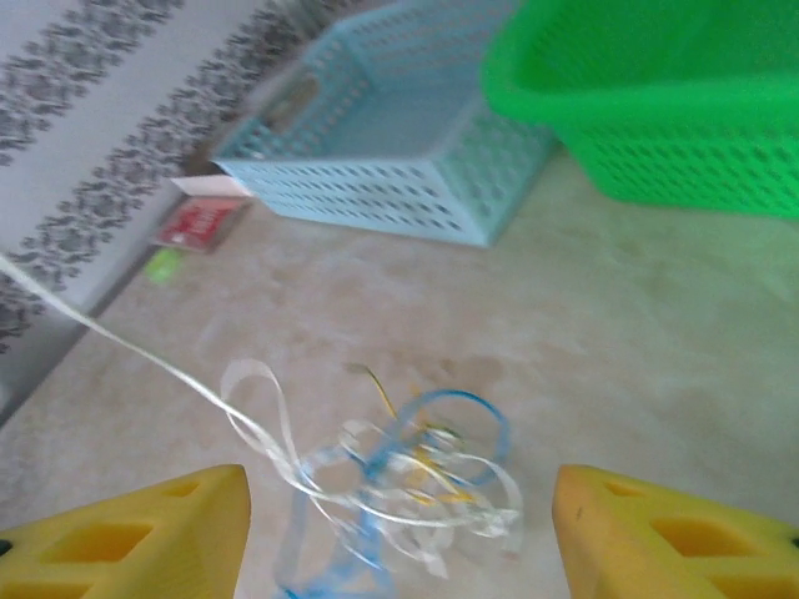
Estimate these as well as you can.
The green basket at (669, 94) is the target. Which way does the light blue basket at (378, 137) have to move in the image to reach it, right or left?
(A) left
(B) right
(B)
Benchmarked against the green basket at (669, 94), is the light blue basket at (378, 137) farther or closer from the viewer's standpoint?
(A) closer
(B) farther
(B)
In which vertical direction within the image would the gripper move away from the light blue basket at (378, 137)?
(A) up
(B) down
(B)
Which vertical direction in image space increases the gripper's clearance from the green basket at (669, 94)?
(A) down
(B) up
(A)
